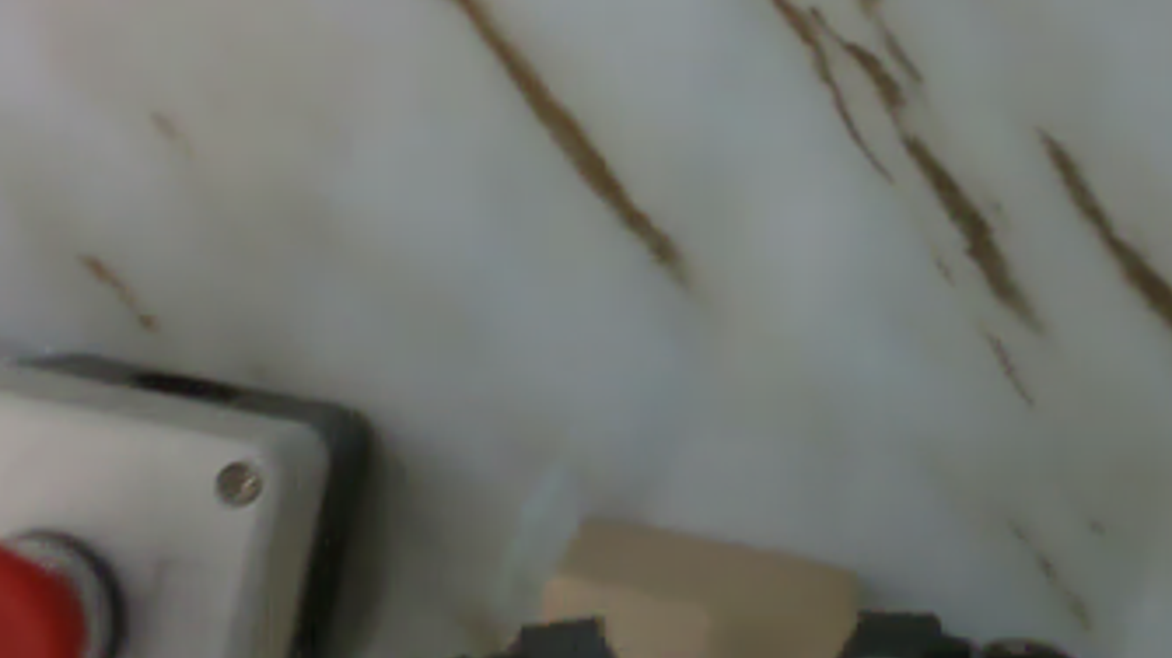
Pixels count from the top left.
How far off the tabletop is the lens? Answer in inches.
~13.5 inches
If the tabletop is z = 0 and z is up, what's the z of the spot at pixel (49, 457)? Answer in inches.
~2.7 inches
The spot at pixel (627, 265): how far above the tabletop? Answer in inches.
~0.0 inches
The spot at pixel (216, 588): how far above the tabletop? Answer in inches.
~2.7 inches
